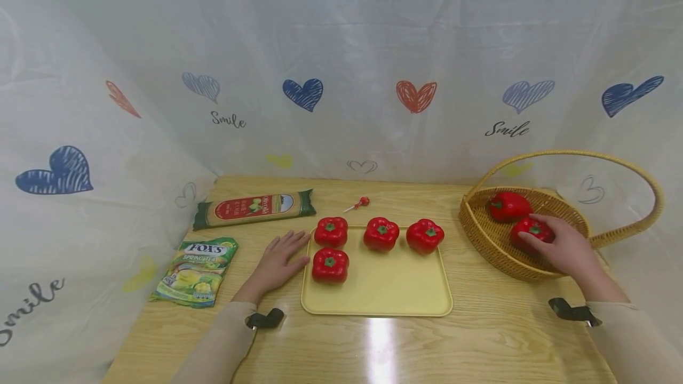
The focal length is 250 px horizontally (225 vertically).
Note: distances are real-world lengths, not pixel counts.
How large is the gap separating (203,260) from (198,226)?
0.120m

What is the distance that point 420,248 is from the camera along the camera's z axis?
535 millimetres

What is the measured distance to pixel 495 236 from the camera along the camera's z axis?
61.1 cm

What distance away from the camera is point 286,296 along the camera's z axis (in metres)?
0.513

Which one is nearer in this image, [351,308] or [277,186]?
[351,308]

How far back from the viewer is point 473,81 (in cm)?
42.9

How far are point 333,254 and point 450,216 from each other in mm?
358

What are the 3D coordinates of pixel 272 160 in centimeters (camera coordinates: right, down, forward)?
(-19.7, -9.6, 68.3)

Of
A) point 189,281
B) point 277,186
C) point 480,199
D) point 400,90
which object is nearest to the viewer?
point 400,90

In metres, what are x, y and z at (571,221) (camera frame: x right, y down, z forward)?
(0.547, 0.078, 0.595)

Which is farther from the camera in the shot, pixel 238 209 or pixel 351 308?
pixel 238 209

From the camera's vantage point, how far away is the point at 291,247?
550mm

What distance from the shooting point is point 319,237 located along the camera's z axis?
51.8cm

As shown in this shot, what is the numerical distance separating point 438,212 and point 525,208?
20.7 centimetres

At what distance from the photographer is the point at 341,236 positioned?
1.712ft

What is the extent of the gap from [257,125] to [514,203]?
63.8cm

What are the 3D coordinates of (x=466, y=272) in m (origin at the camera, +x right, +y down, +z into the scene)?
(0.275, 0.200, 0.557)

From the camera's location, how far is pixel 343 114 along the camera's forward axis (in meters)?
0.506

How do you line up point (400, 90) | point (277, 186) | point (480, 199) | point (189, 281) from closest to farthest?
point (400, 90), point (189, 281), point (480, 199), point (277, 186)

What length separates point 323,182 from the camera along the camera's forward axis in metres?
0.732

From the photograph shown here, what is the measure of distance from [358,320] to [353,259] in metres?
0.137

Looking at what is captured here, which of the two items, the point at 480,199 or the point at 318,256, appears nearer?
the point at 318,256

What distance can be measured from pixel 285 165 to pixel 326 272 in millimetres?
364
